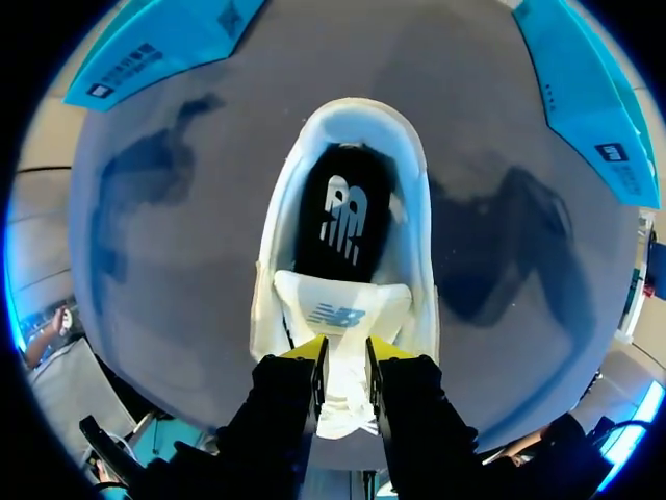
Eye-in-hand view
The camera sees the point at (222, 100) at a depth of 0.16 m.
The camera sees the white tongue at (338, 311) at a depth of 0.10 m.
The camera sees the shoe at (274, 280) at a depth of 0.11 m.
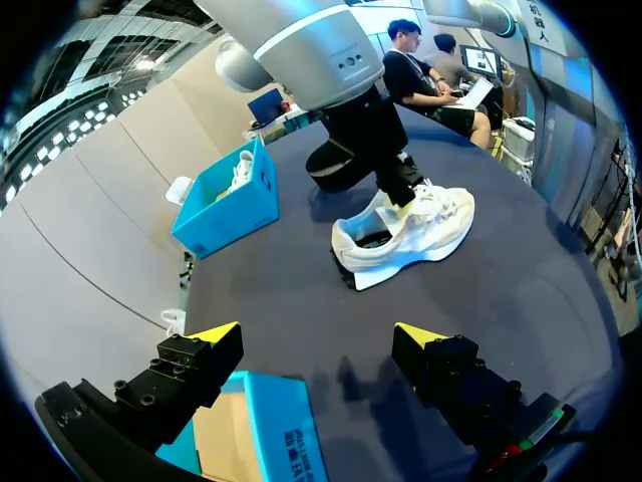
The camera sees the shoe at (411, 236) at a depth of 0.29 m.
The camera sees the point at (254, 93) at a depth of 1.87 m.
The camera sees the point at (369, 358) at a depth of 0.28 m.
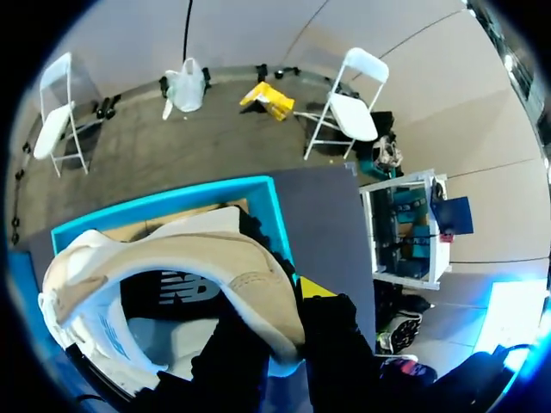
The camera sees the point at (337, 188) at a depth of 0.46 m.
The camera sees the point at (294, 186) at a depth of 0.42 m.
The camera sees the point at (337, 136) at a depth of 1.50 m.
